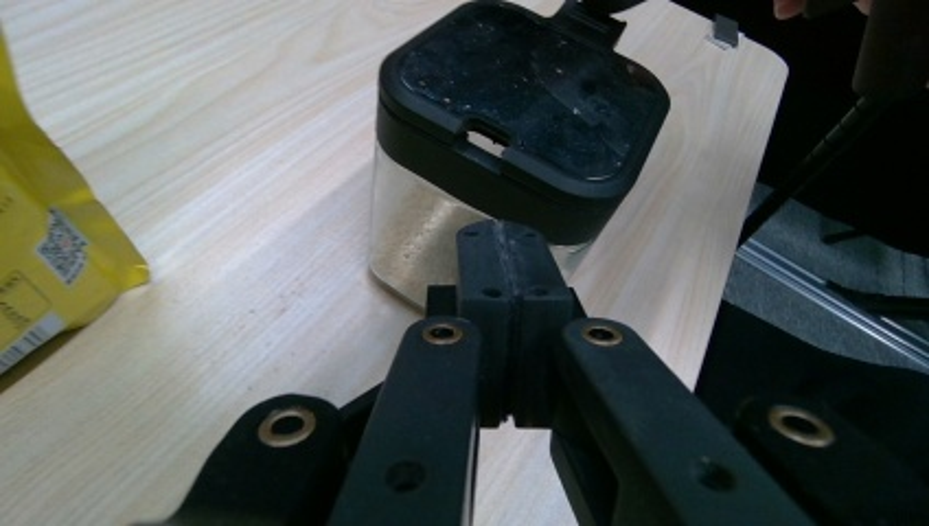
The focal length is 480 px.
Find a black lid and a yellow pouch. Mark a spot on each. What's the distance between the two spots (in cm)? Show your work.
Black lid: at (513, 75), depth ≈ 13.4 cm
Yellow pouch: at (73, 264), depth ≈ 13.3 cm
Offset across the image ≈ 13.5 cm
Depth offset = 13.4 − 13.3 = 0.1 cm
Total distance = √(offset across the image² + depth offset²) = √(13.5² + 0.1²) = 13.5 cm
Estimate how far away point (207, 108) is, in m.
0.23
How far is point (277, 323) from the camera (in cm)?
17.0
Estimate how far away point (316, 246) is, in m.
0.19
